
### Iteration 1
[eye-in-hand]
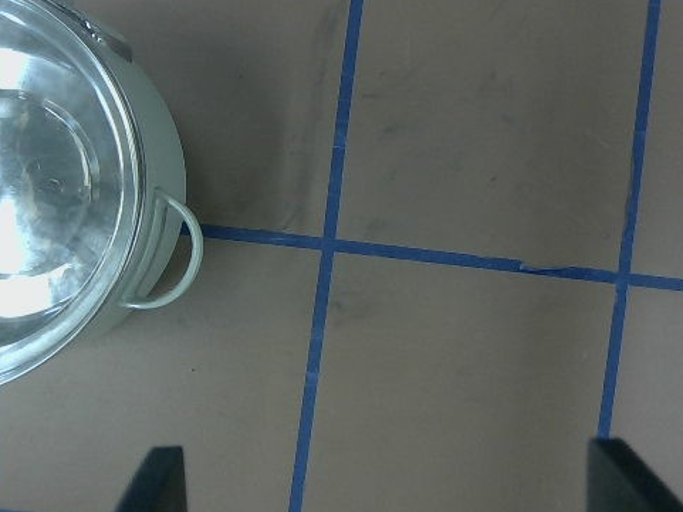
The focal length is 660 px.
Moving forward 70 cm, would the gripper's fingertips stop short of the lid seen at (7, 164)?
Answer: no
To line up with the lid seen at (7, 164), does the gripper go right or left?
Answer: left

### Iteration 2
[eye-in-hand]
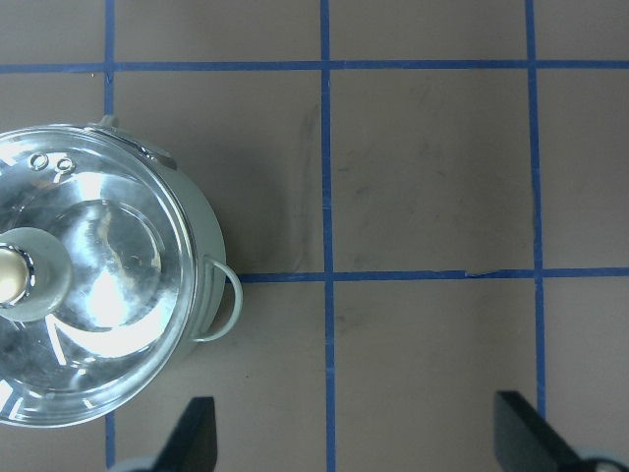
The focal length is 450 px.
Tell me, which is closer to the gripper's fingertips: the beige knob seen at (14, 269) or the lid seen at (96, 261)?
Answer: the beige knob

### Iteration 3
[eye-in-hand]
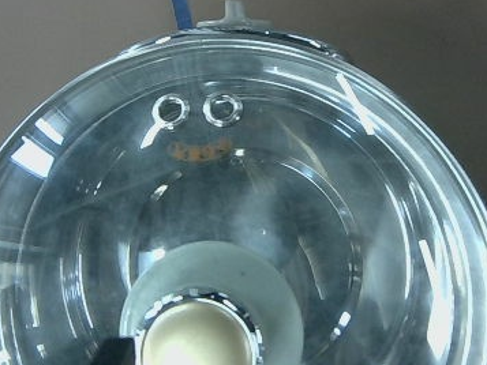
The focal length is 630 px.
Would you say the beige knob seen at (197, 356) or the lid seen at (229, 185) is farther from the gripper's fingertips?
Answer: the lid
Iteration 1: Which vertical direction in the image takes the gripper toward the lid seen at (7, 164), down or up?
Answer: up
